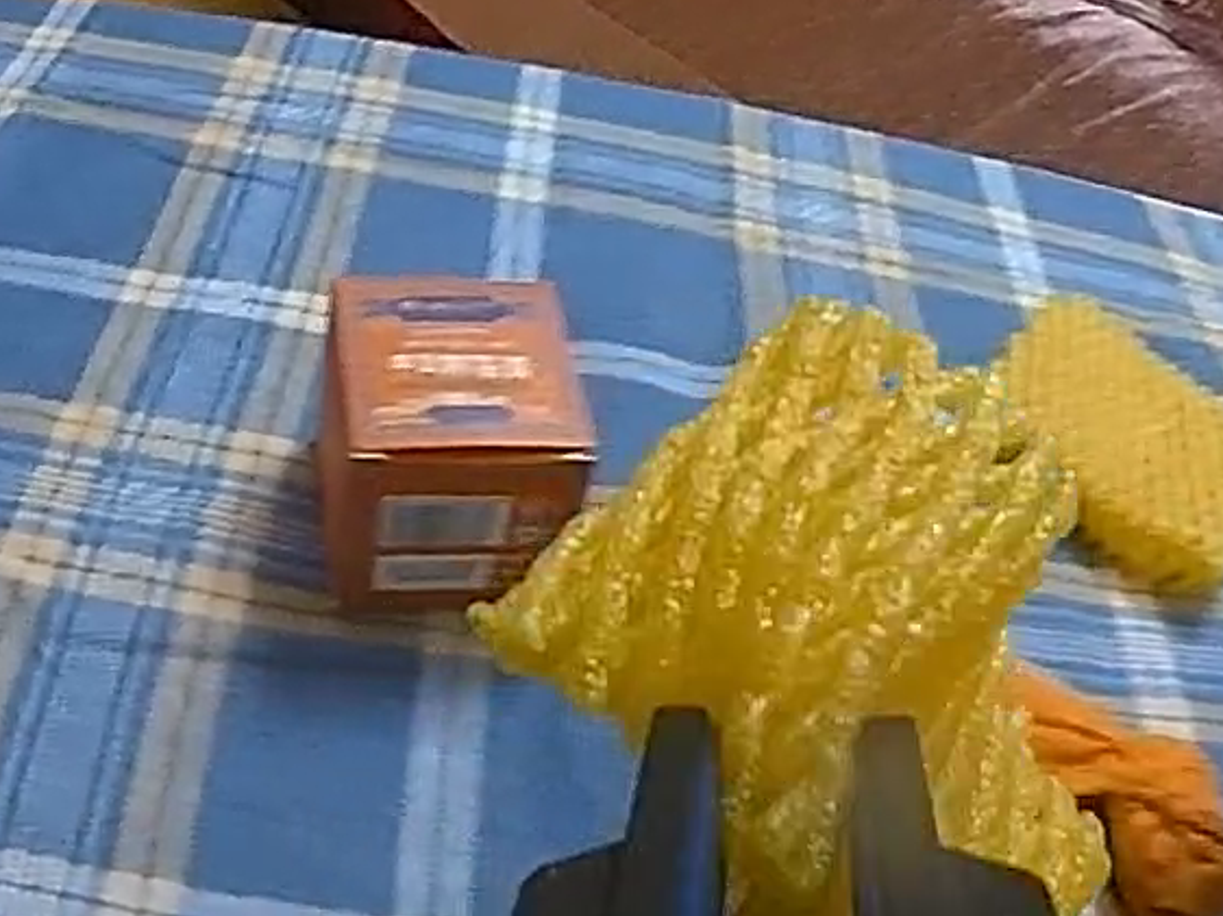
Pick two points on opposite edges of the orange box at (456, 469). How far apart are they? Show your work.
Physical size ~ 6.3 cm
Endpoints: (453, 616), (460, 279)
Size in pixels = sqrt((460 - 453)**2 + (616 - 279)**2) = 337 px
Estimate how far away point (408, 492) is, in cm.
22.2
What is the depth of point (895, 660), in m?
0.120
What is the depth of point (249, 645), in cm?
22.8
